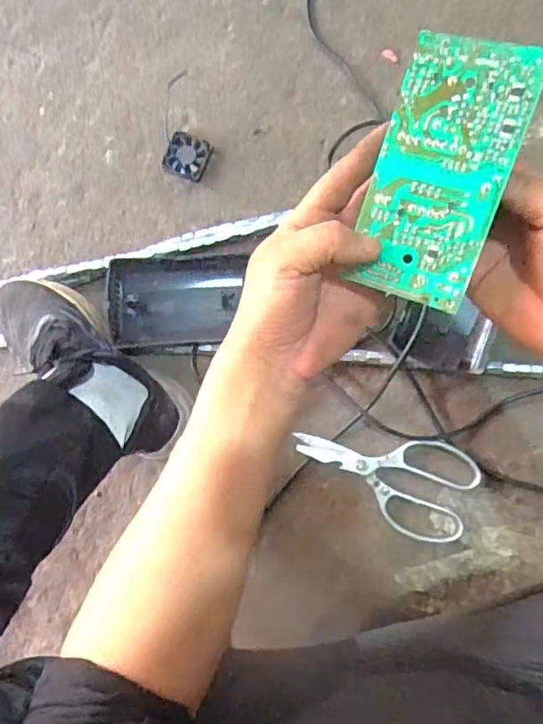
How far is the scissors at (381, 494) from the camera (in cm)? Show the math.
Opposite edges: (296, 450), (474, 460)
Real size across the view ≈ 19.3 cm
Size in the image = √((474 - 296)² + (460 - 450)²) = 178 px
Focal length ≈ 570 px
Distance = focal length · real size / size in the image = 570 · 19.3 / 178 = 61.8 cm
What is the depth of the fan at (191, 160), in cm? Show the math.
Opposite edges: (166, 148), (208, 165)
Real size across the view ≈ 5.4 cm
Size in the image = √((208 - 166)² + (165 - 148)²) = 45 px
Distance = focal length · real size / size in the image = 570 · 5.4 / 45 = 68.4 cm
